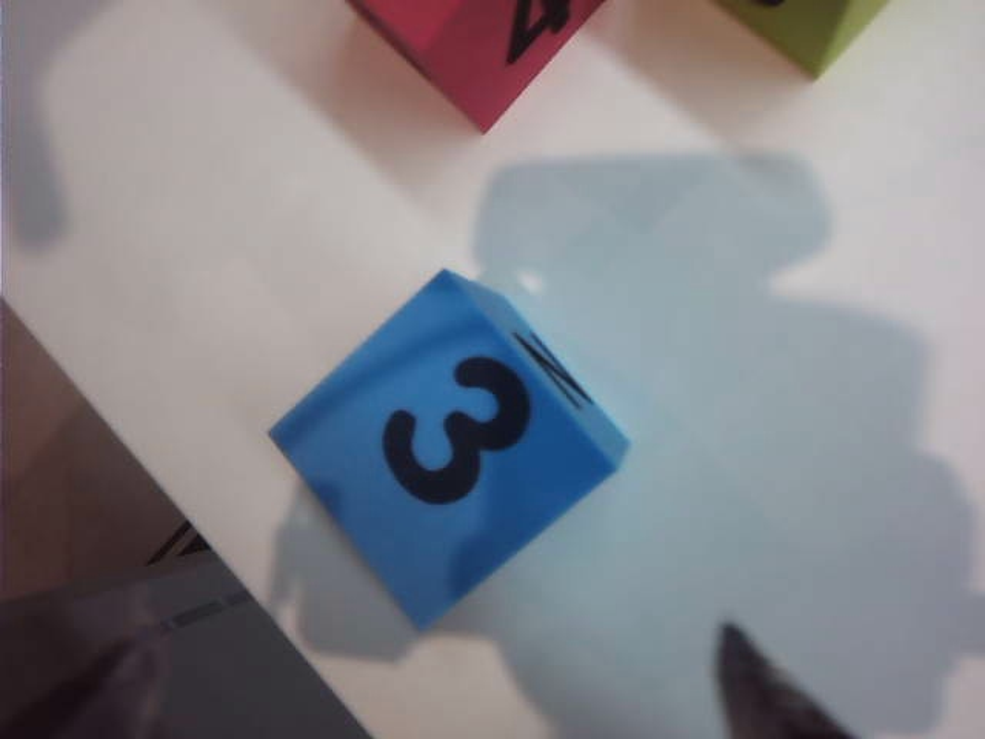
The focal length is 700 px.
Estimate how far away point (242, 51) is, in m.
0.200
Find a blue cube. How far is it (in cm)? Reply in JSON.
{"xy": [447, 447], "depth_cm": 13.4}
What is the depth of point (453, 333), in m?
0.134
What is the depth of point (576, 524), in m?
0.178
